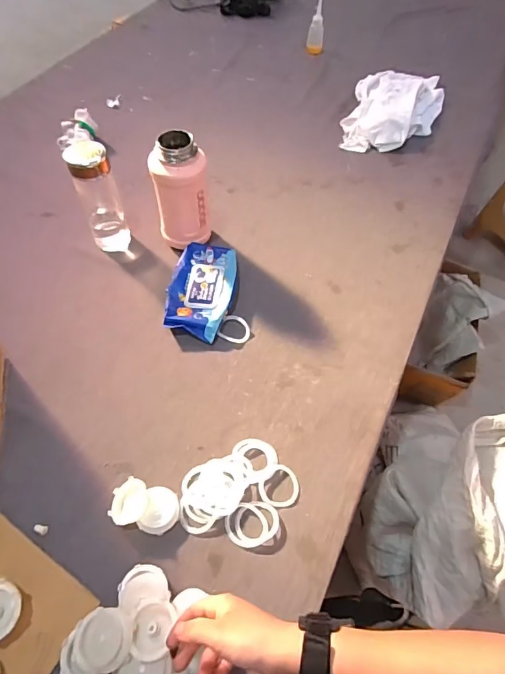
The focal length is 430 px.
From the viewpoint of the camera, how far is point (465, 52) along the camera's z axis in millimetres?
1427

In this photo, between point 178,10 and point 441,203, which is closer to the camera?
point 441,203

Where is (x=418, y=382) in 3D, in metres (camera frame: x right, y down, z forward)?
(0.514, 0.140, 1.319)

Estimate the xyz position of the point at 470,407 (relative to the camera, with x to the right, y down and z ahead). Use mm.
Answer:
(749, 242, 1461)

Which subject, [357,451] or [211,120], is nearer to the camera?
[357,451]

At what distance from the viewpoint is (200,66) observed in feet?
4.311

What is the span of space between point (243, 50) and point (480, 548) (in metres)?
1.506

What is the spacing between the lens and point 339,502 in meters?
0.609

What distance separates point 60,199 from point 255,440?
774mm

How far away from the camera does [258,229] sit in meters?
0.910

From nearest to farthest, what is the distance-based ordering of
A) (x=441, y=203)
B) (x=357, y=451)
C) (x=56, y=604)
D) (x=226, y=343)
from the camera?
(x=56, y=604) < (x=357, y=451) < (x=226, y=343) < (x=441, y=203)

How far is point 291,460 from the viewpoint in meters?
0.637

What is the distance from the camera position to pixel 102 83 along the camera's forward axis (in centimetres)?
119.9

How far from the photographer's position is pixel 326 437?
0.660 metres

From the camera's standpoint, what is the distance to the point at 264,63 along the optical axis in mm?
1321

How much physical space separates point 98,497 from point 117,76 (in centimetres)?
117.8

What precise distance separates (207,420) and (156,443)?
3.29 inches

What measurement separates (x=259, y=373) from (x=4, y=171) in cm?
82.0

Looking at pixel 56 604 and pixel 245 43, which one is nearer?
pixel 56 604

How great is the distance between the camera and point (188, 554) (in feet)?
1.848

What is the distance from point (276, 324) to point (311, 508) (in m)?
0.313

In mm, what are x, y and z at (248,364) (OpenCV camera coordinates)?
(-6, 47, 725)

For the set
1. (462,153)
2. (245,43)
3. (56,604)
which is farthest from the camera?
(245,43)
